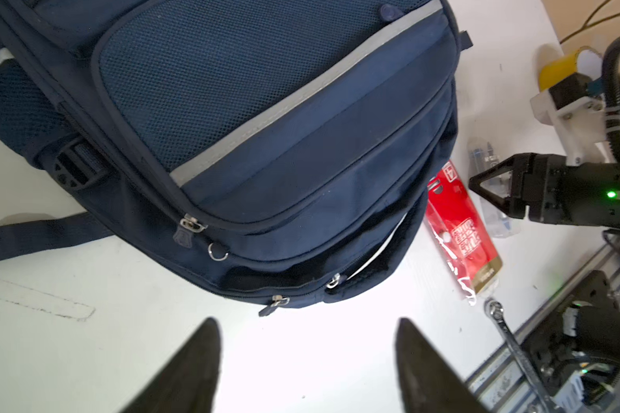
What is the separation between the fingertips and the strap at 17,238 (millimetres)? 250 mm
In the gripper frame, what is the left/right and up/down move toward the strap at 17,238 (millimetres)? left: 225 mm, down: 40 mm
